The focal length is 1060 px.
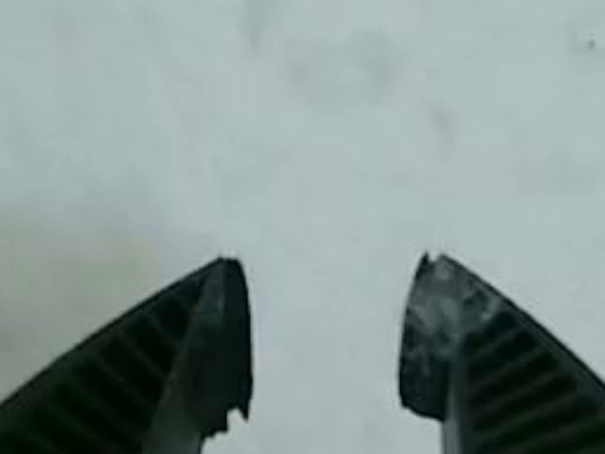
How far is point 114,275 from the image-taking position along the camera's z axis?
0.17 metres

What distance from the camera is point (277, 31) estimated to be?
0.18 meters

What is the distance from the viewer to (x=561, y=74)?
0.659 ft

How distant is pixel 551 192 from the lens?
0.648 feet

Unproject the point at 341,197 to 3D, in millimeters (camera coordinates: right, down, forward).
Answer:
(7, -5, 183)

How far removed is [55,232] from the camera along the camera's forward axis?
166mm

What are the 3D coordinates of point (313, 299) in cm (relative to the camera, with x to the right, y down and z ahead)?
(0.2, 1.2, 17.8)

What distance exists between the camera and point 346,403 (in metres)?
0.18

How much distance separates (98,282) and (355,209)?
0.150ft

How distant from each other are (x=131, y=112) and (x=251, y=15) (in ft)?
0.09

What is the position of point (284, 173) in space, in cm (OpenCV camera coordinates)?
(-0.3, -0.9, 18.0)

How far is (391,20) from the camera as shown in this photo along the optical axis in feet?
0.63

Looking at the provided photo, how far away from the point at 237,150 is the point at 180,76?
0.01 m

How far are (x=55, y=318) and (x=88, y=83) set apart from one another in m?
0.04

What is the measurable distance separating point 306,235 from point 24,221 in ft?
0.15

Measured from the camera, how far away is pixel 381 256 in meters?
0.18

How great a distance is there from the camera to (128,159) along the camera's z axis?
6.73 inches
